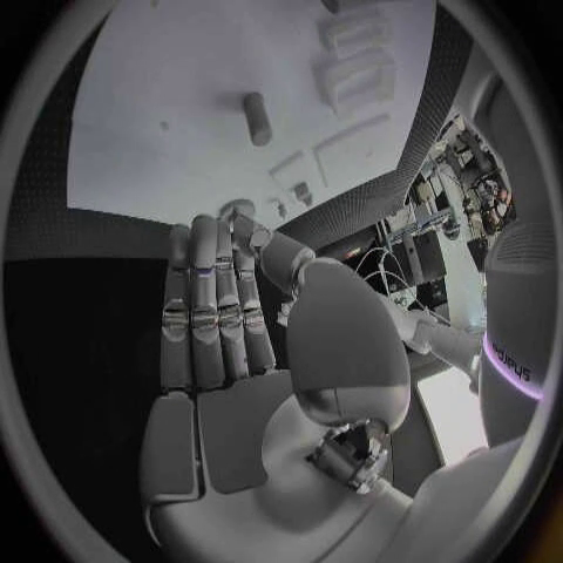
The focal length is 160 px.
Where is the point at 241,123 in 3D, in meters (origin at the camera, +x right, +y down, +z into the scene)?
(-0.035, -0.120, 0.120)

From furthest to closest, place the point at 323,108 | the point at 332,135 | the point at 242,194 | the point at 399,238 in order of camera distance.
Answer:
the point at 399,238 → the point at 242,194 → the point at 332,135 → the point at 323,108

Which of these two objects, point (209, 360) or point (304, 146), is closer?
point (209, 360)

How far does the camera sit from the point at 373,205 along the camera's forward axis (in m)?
0.441

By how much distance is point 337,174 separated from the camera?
0.242 meters

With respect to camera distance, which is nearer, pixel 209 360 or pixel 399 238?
pixel 209 360

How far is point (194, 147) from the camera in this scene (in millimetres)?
122

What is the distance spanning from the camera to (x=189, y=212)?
213mm

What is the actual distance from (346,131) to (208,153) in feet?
0.553

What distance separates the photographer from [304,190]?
23.1cm

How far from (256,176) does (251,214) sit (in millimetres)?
63

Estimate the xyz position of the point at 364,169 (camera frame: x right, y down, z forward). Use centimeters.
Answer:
(16.2, -16.6, 24.0)

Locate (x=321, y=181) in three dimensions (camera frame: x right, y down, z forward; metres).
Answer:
(0.080, -0.142, 0.253)

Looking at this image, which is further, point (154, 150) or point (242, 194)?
point (242, 194)

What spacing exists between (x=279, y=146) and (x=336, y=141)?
78 millimetres

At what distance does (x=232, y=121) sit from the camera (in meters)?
0.115

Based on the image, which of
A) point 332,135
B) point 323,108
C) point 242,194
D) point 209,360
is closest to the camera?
point 209,360

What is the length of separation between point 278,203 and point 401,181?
0.353 m

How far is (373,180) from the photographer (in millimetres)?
291

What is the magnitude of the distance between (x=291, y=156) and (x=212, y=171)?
10.1 centimetres

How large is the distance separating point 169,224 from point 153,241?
0.055 meters

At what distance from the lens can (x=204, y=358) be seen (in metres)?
0.081

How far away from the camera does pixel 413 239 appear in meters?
1.009
